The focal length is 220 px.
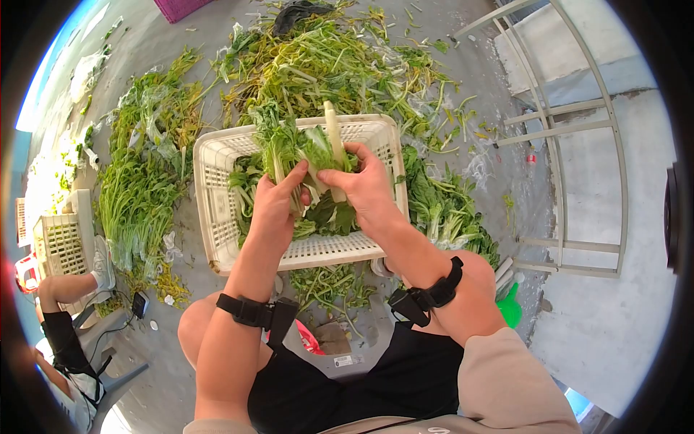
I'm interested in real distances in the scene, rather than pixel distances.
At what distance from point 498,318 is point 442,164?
79.5 centimetres

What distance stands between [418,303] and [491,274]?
0.174 meters

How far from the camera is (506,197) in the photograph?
1.022 m

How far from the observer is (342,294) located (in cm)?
85.9

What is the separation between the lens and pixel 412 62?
835mm

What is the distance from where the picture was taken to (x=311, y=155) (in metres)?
0.323

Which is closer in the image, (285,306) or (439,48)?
(285,306)

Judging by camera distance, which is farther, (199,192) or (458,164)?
(458,164)

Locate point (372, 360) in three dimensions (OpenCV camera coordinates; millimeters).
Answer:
(69, 354, 468)

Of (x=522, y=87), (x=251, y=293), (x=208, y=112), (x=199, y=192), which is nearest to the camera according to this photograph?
(x=251, y=293)

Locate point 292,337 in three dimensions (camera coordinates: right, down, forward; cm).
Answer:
(-15.7, 36.4, 59.4)

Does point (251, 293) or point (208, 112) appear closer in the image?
point (251, 293)

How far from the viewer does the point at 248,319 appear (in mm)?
242

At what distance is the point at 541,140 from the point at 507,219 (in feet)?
2.415

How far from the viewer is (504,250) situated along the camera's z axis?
1000mm

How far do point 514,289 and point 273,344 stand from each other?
1341 millimetres

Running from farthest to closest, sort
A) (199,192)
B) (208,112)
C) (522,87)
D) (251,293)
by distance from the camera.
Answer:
(522,87)
(208,112)
(199,192)
(251,293)

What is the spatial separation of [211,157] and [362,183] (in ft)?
1.605

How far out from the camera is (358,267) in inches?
34.38

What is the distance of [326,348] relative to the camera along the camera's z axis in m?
0.845

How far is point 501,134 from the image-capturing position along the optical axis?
3.167 ft

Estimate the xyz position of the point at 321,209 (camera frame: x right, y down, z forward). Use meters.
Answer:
(-0.035, -0.013, 0.345)

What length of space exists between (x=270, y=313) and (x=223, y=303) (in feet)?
0.215
